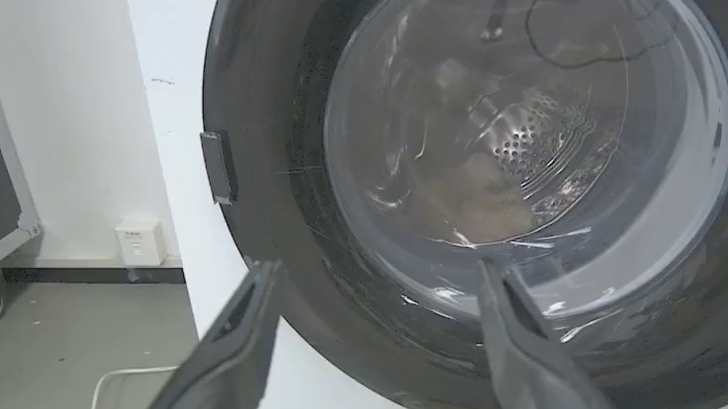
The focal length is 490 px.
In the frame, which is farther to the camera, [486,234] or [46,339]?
[46,339]

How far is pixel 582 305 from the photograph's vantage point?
18.10 inches

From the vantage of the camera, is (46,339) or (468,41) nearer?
(468,41)

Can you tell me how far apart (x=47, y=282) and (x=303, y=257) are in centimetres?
106.5

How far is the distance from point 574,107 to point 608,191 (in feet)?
0.29

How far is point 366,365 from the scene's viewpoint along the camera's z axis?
1.539 ft

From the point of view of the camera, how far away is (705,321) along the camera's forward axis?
1.278 ft

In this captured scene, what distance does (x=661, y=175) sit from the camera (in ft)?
1.40

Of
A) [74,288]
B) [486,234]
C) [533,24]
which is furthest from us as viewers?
[74,288]

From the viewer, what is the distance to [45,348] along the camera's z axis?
96.4 centimetres

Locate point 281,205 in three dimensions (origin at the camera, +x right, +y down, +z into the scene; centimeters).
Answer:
(-7.3, 0.2, 43.6)

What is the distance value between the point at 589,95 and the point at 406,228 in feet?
0.68

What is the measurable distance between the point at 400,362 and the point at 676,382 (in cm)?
24.6

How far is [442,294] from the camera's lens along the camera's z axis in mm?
480

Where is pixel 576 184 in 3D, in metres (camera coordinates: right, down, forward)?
(0.204, -0.019, 0.458)

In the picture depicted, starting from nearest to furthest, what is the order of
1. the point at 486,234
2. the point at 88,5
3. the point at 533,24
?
the point at 533,24 < the point at 486,234 < the point at 88,5

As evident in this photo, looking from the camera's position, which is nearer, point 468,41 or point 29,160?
point 468,41

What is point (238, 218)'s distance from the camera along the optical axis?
43.4 cm

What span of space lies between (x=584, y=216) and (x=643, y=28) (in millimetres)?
174

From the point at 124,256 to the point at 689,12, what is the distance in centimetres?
114.8

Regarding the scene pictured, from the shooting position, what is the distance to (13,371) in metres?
0.90

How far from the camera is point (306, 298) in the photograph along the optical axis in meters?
0.46

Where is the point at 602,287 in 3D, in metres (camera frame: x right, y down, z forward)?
(0.233, 0.082, 0.454)
